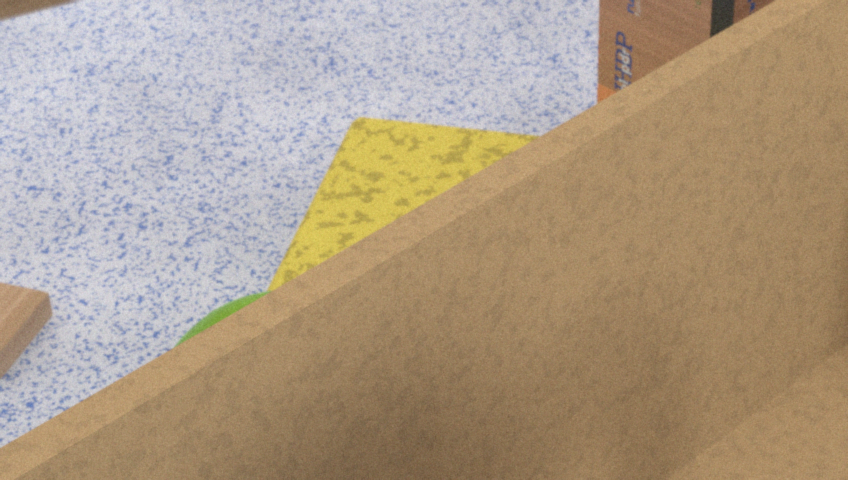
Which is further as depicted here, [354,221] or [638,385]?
[354,221]

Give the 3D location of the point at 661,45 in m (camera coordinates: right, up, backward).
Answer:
(0.061, 0.050, -0.508)

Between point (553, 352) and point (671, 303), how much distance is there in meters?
0.041

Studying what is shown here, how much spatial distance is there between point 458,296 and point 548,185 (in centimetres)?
3.0

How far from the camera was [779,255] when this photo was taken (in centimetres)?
48.7

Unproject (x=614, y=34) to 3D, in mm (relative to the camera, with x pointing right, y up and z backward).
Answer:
(50, 54, -520)

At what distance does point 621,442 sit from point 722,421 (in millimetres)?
43

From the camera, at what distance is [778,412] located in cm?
51.4

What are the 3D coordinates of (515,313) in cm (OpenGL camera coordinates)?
(1.9, -1.6, -41.6)

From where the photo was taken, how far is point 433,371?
15.92 inches

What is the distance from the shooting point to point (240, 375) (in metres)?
0.362

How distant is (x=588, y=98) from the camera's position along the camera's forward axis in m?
0.645

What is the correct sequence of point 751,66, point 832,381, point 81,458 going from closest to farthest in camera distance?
point 81,458, point 751,66, point 832,381

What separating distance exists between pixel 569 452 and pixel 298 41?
10.46 inches

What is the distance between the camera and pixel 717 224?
1.509ft

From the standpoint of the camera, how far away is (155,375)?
13.87 inches

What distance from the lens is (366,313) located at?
0.381m

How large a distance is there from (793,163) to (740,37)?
0.046 metres

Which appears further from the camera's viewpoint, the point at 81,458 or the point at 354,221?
the point at 354,221

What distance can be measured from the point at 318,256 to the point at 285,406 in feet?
0.481

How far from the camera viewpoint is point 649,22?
50.8 cm

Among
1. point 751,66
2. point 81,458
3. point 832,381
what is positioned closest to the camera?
point 81,458
